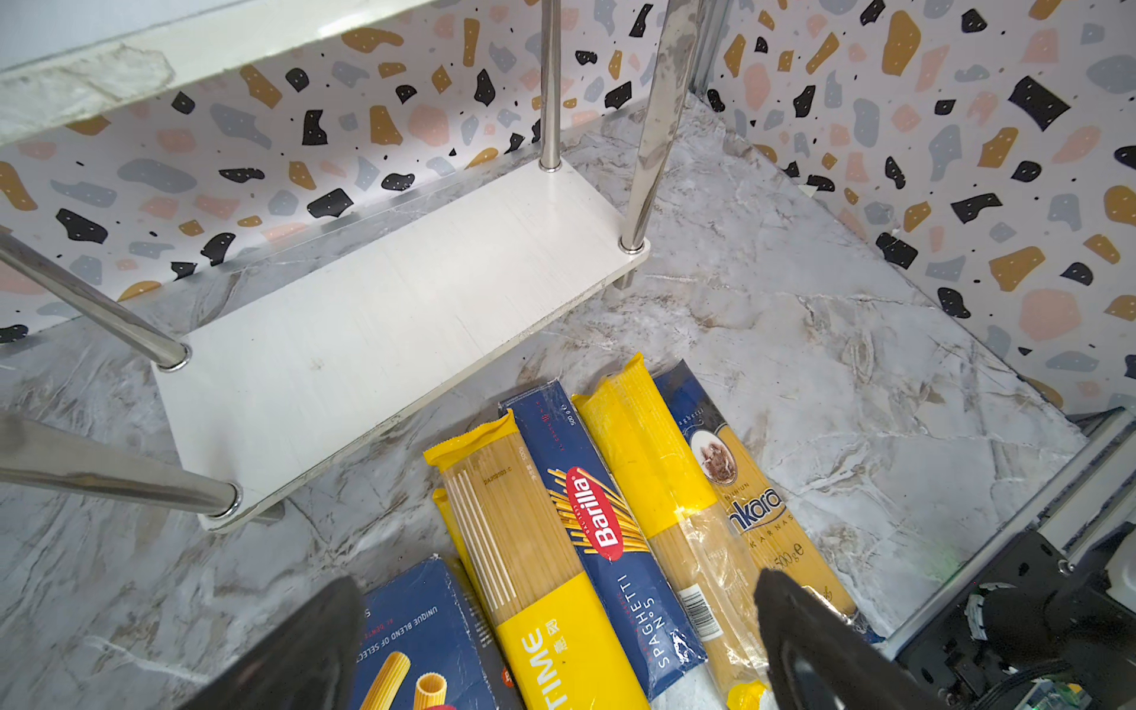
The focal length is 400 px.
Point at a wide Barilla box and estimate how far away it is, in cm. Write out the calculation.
Pixel: (660, 644)
Edges: (577, 551), (635, 522)
Apparent size = √((635 − 577)² + (551 − 522)²) = 65 px
Real size ≈ 5.7 cm
Depth = focal length × real size / apparent size = 400 × 5.7 / 65 = 35.1 cm
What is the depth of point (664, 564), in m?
0.356
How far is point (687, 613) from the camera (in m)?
0.338
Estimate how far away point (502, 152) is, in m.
0.657
